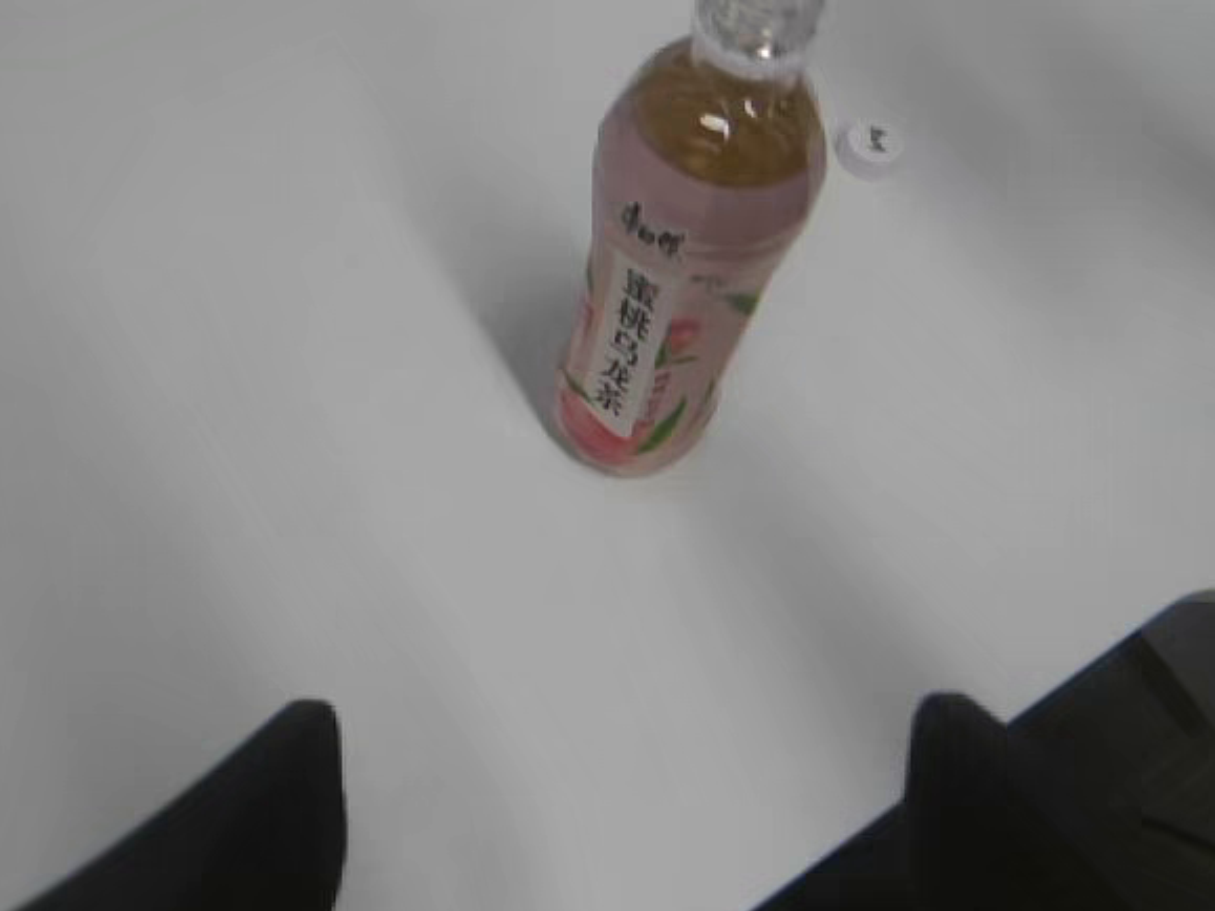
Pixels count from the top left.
Input: Depth reading at the small white cap at <867, 145>?
Output: The distance from the camera to the small white cap at <867, 145> comes out to 48.9 cm.
Input: Width of the small white cap at <867, 145> please.
Output: The width of the small white cap at <867, 145> is 3.1 cm.
Input: I'd like the distance from the camera to the bottle at <710, 152>.
Output: In this image, the depth of the bottle at <710, 152> is roughly 26.0 cm.
